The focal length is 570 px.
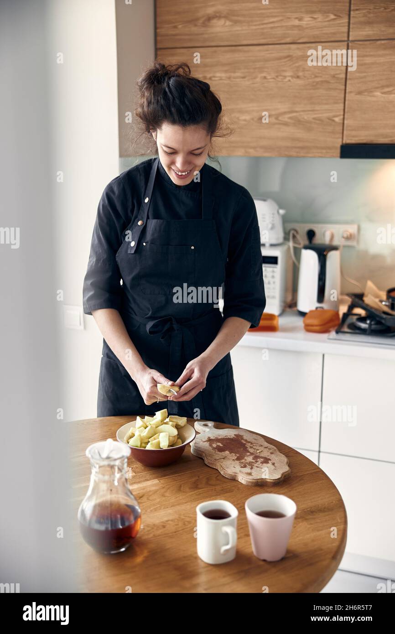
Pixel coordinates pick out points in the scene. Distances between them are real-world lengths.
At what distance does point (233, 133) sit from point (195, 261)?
960mm

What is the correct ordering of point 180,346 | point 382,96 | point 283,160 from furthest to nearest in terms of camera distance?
point 283,160 → point 382,96 → point 180,346

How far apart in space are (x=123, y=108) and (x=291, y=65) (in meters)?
0.64

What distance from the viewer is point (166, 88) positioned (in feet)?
4.19

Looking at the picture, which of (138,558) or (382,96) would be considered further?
(382,96)

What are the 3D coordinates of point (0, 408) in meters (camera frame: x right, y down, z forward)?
(-0.11, 0.05, 0.33)

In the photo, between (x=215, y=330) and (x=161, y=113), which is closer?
(x=161, y=113)

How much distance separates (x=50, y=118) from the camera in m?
0.32

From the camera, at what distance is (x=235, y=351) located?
221cm

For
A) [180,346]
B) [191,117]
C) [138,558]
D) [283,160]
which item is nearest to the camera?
[138,558]

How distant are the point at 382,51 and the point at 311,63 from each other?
9.7 inches

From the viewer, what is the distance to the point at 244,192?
151 centimetres

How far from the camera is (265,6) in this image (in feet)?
6.90

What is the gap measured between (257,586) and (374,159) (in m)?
1.95

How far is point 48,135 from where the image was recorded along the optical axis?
0.33 metres

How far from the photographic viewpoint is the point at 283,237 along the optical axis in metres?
2.49

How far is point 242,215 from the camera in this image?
1.50 metres

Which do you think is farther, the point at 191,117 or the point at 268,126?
the point at 268,126

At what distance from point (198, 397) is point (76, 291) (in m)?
0.76

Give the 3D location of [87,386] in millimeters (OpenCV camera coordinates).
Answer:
(-392, 246, 2041)

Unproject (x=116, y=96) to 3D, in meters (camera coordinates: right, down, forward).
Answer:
(-0.29, -0.78, 2.03)

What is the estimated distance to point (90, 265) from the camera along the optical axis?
1.48 meters

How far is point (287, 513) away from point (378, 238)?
182 cm
